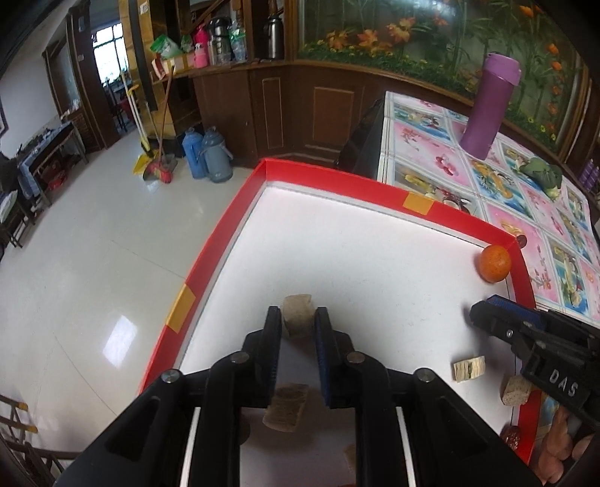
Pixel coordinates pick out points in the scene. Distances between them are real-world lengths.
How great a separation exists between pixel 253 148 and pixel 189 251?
2.518ft

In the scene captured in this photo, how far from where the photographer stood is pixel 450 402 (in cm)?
4.9

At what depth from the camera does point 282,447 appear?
0.092 meters

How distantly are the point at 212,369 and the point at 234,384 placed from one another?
0.012 m

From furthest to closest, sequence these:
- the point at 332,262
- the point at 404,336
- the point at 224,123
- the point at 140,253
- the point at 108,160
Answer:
the point at 108,160 → the point at 224,123 → the point at 140,253 → the point at 332,262 → the point at 404,336

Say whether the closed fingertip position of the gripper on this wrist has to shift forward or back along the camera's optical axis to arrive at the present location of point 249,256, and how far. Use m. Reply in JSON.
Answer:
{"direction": "forward", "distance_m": 0.029}

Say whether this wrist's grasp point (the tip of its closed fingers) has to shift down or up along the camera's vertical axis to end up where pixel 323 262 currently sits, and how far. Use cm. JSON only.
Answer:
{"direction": "up", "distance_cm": 2.9}

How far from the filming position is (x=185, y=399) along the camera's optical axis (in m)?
0.062

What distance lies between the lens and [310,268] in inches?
6.16

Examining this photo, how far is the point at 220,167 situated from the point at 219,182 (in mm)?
126

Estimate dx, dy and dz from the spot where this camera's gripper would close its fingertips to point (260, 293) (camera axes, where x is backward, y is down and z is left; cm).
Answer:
(-1.4, -0.9, 2.3)

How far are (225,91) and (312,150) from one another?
2.281 ft

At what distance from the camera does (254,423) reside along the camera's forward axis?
99 mm

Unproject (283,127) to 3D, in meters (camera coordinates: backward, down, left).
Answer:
(-1.322, -0.806, 0.090)

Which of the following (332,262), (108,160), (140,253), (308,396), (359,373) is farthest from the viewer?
(108,160)

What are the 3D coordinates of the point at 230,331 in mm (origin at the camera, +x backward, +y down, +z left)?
(-129, 47, 40)

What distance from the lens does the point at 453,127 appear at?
371mm

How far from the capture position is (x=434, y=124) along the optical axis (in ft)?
1.237

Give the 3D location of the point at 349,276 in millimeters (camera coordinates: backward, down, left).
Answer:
(-154, 16, -35)

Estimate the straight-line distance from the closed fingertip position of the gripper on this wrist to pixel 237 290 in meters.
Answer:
0.042

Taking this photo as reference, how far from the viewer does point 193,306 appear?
0.124 meters

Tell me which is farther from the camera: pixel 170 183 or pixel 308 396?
pixel 170 183

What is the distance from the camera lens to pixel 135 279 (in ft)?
3.394

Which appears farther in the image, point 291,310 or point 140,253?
point 140,253

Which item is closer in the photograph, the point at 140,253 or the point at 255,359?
the point at 255,359

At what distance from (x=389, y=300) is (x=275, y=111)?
140.9 cm

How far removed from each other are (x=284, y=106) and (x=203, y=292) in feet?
4.627
